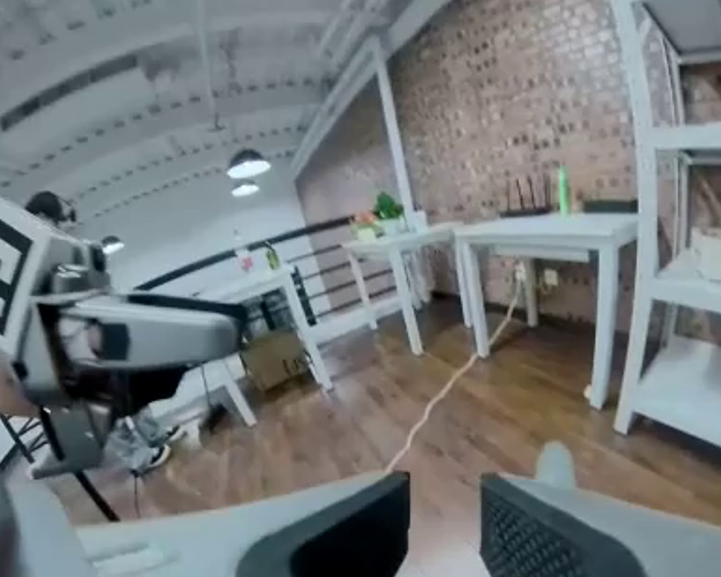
the spot at pixel (x=564, y=124) vs the spot at pixel (x=214, y=383) closest	the spot at pixel (x=564, y=124)
distance from camera to the spot at pixel (x=491, y=285)	2.05 metres
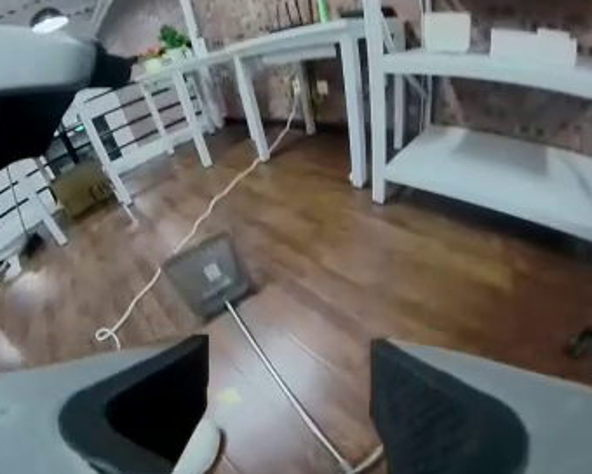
the spot at pixel (x=208, y=410) vs the spot at pixel (x=162, y=223) closest	the spot at pixel (x=208, y=410)
distance from camera to the spot at pixel (x=274, y=115)	2.18 metres
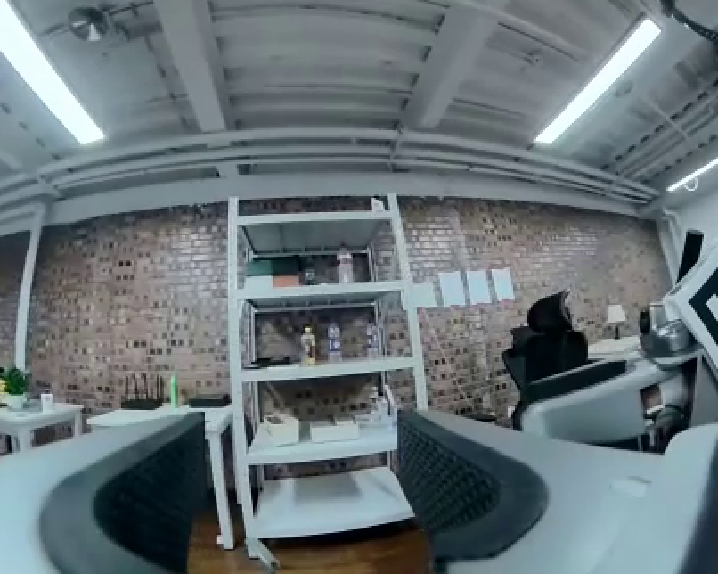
the spot at pixel (x=353, y=357) vs the spot at pixel (x=253, y=229) closest	the spot at pixel (x=253, y=229)
distance from camera to the spot at pixel (x=220, y=389)	1.69 metres
